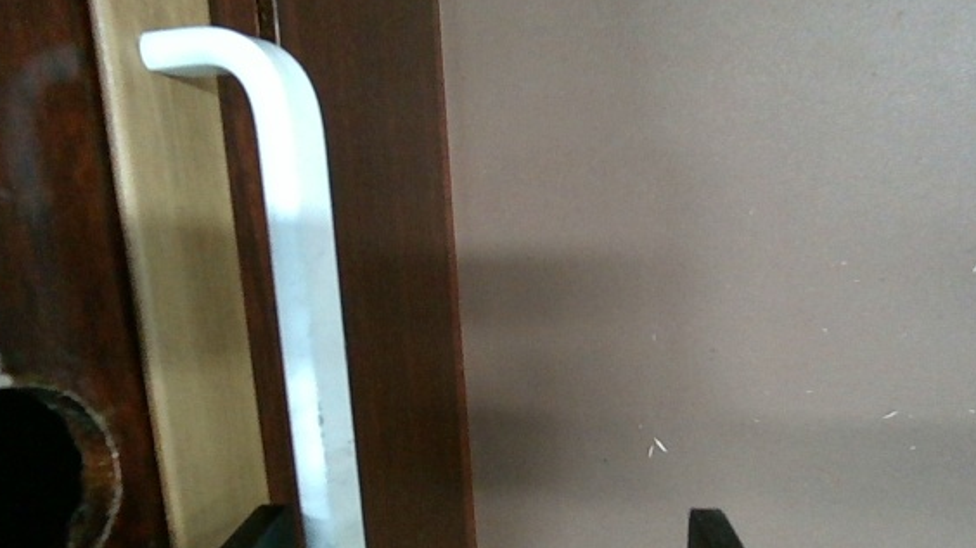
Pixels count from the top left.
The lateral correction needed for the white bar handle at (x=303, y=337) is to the left.
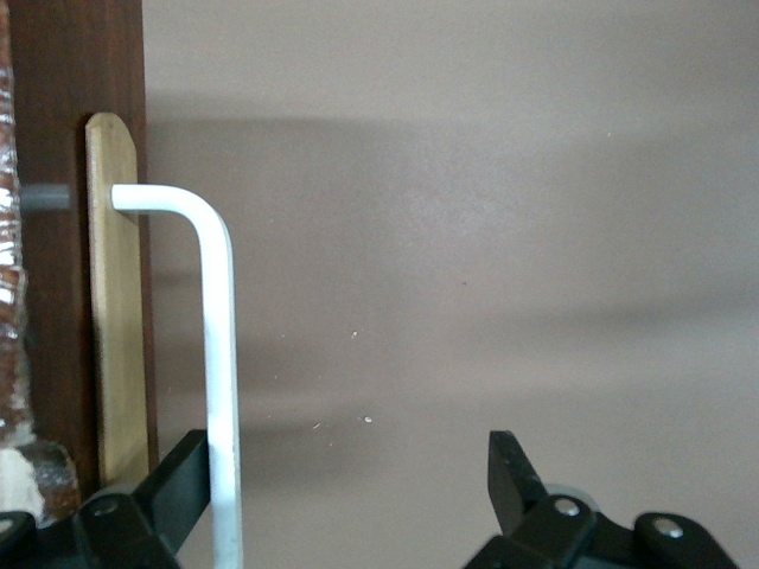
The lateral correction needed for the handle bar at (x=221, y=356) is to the left.
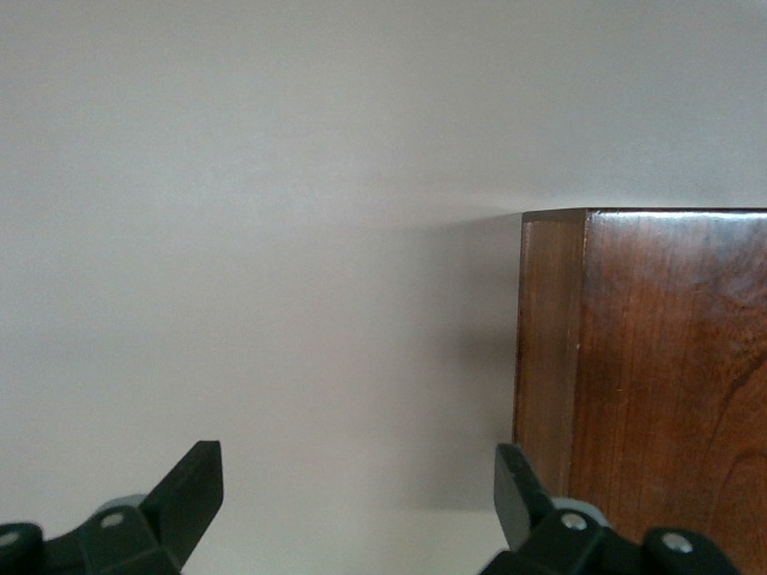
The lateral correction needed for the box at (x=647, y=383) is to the right.
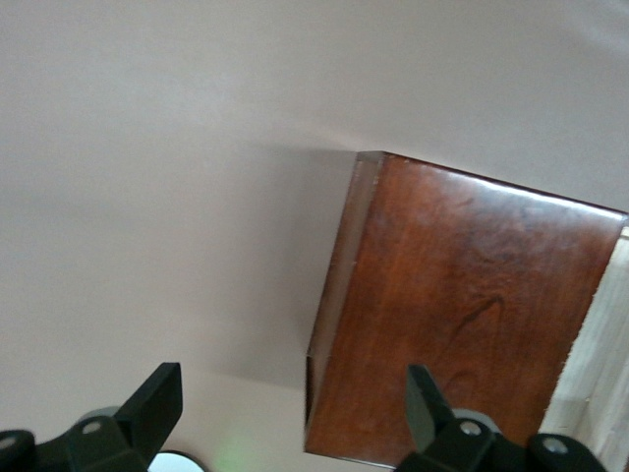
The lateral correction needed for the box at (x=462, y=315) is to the right.
